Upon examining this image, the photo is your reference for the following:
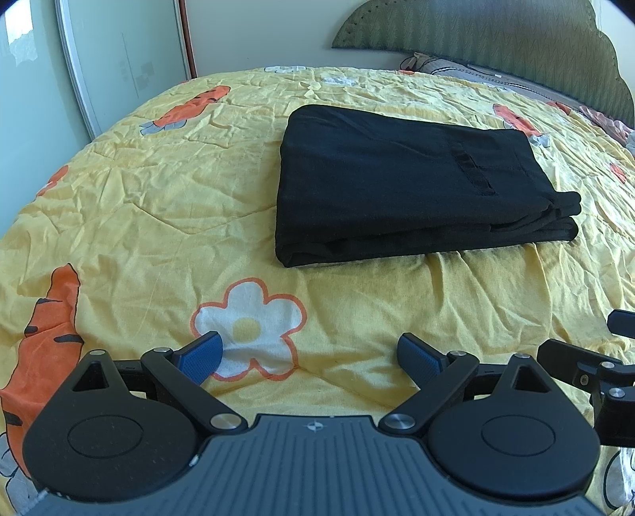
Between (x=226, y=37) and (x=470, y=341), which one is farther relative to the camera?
(x=226, y=37)

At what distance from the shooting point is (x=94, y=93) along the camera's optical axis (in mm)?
653

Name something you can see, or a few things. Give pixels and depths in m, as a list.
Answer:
- black pants (413,191): 0.203 m
- yellow carrot-print bedspread (159,206): 0.242 m

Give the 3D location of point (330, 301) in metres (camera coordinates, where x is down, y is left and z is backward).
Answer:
(0.021, -0.010, -0.170)

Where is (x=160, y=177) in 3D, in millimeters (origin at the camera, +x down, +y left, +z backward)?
(-95, 164, -277)

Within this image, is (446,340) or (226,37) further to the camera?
(226,37)

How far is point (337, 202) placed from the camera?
191 mm

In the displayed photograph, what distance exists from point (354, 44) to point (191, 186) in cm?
132.5

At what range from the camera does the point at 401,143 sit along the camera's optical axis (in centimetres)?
26.0

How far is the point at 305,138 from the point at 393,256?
14.1 centimetres

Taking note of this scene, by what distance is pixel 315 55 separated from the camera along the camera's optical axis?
1191 mm

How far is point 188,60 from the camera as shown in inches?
46.64

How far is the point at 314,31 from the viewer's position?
1.093 meters

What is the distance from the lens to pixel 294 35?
1118 mm

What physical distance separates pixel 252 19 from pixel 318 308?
154.9cm

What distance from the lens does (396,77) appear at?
22.06 inches

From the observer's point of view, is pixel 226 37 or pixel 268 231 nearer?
pixel 268 231

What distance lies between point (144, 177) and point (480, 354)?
34.8 centimetres
